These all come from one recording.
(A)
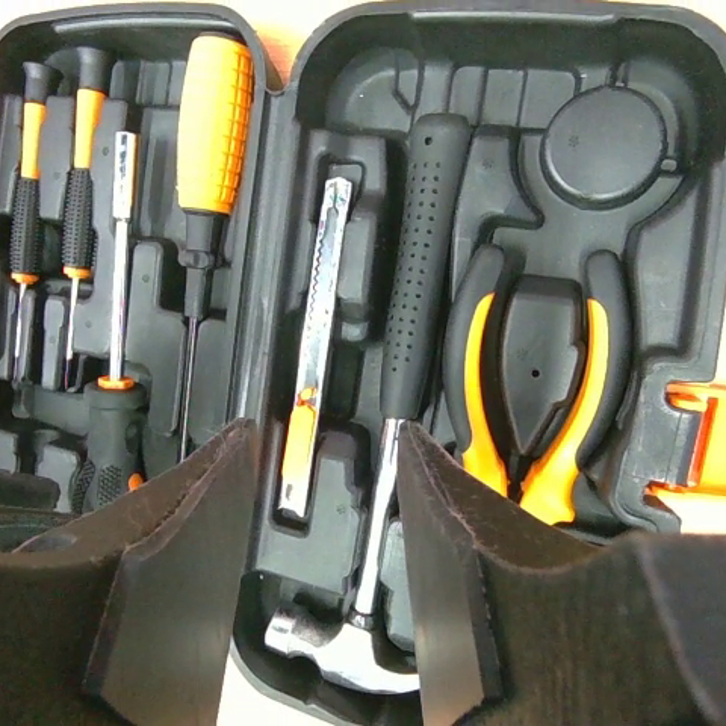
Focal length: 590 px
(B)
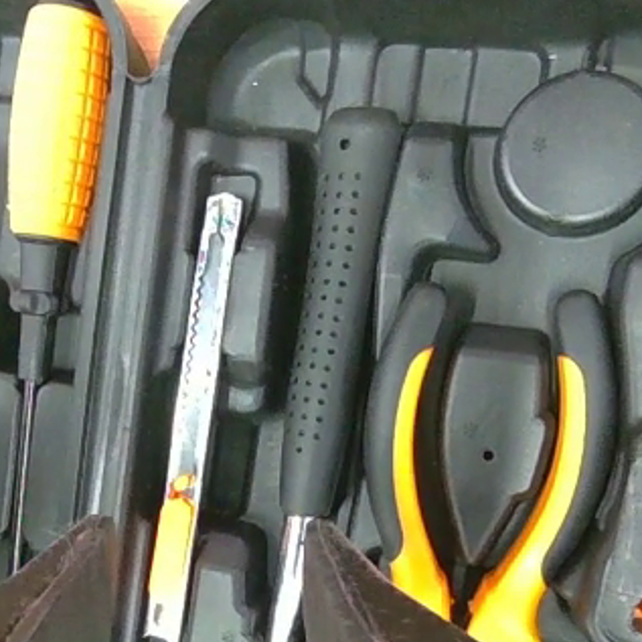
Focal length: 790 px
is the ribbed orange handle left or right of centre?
left
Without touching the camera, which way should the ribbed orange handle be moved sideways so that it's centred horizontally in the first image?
right
